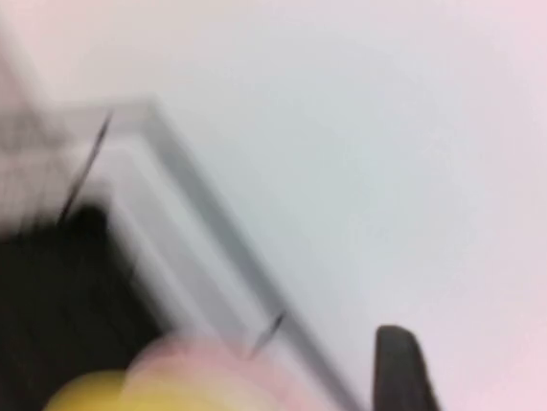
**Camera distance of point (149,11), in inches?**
Approximately 18.2in

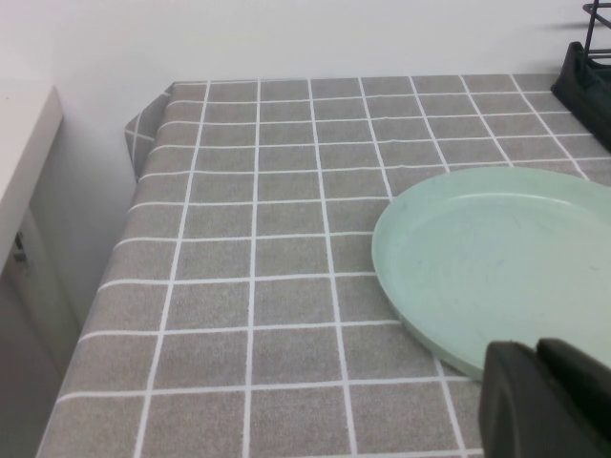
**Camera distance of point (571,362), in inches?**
Approximately 3.9in

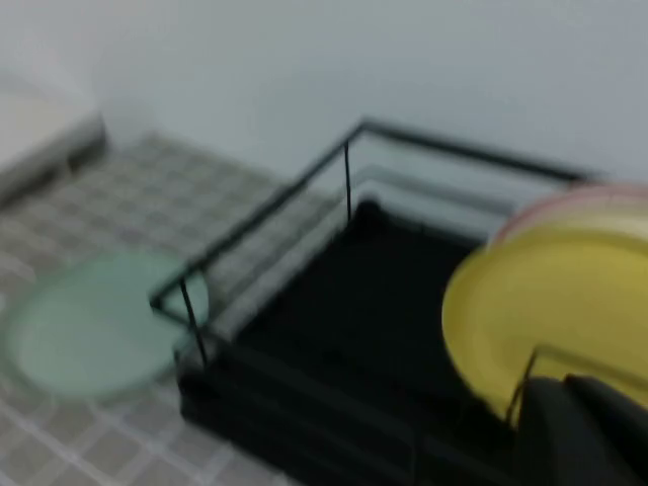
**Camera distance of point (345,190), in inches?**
Approximately 25.4in

